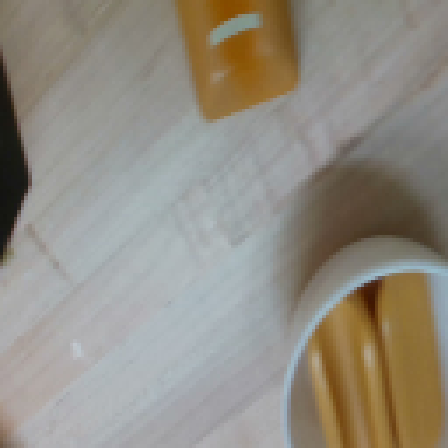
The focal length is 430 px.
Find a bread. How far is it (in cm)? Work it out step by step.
Pixel: (239, 54)
Endpoints: (190, 61), (297, 43)
Apparent span = √((297 − 190)² + (61 − 43)²) = 109 px
True span ≈ 4.8 cm
Depth = focal length × true span ÷ apparent span = 430 × 4.8 ÷ 109 = 18.9 cm
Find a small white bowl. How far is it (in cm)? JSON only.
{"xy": [376, 341], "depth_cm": 20.8}
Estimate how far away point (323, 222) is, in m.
0.232
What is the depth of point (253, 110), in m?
0.217
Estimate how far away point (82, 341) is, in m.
0.256
